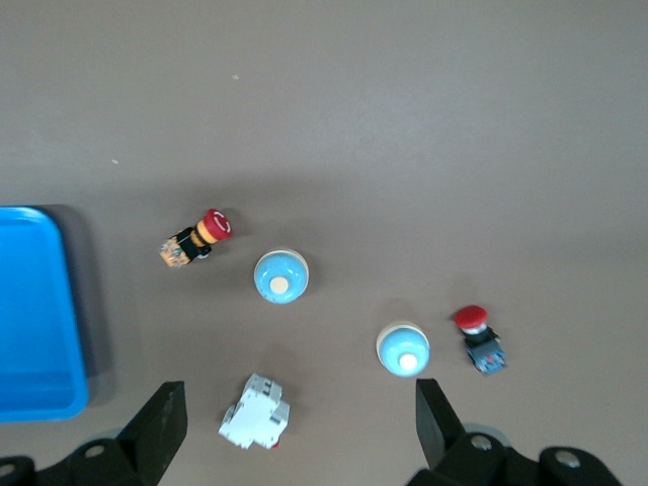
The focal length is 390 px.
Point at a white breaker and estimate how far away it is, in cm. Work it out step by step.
Pixel: (255, 413)
Endpoints: (240, 446), (277, 384)
Size in pixels = √((277 − 240)² + (446 − 384)²) = 72 px
Physical size ≈ 8.7 cm
Distance from the camera = focal length × physical size ÷ size in pixels = 390 × 8.7 ÷ 72 = 47.1 cm
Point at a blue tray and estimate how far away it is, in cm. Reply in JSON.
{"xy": [35, 315], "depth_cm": 48.1}
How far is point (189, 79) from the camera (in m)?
0.424
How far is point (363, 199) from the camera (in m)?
0.452
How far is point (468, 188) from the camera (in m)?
0.449
